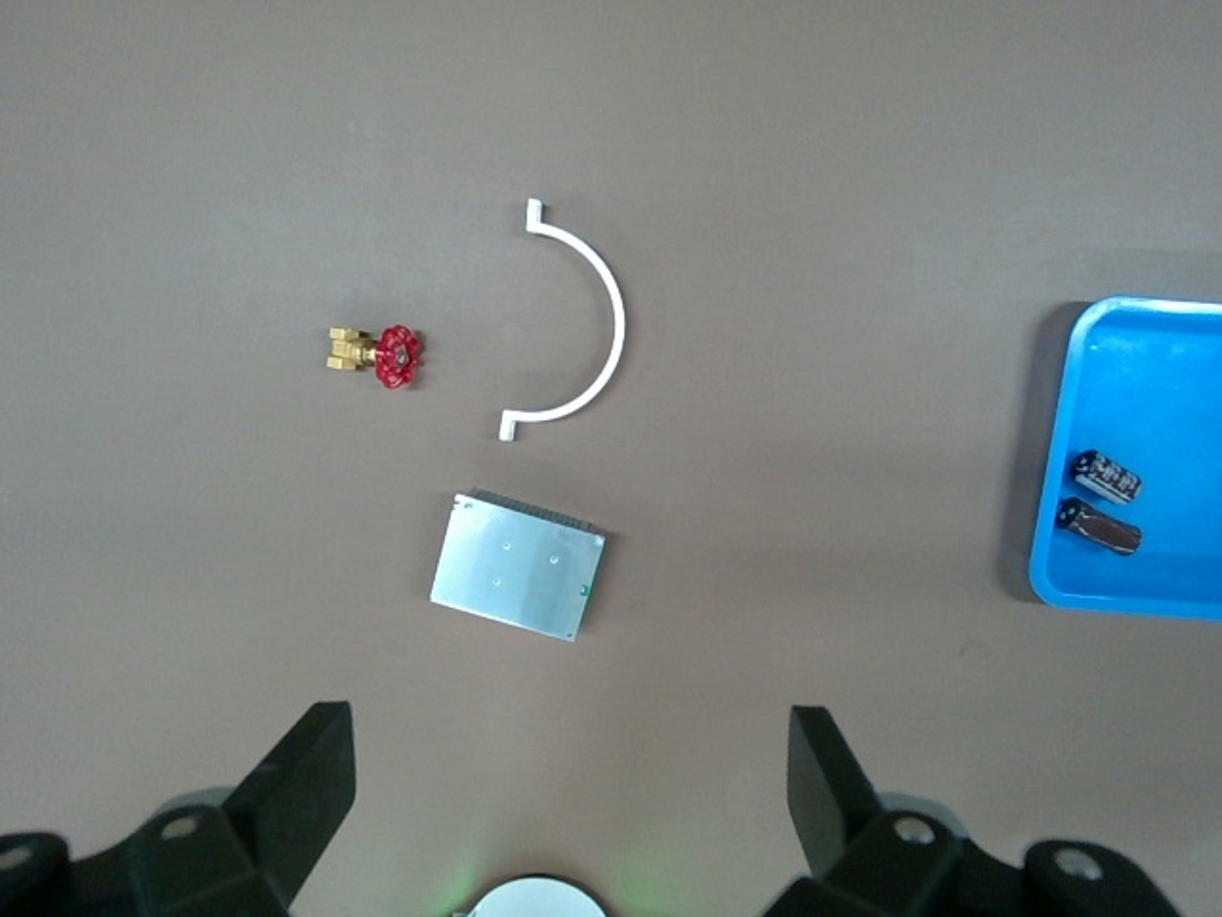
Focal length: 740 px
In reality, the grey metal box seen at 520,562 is 0.130 m wide.
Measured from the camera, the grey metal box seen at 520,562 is 0.629 m away.
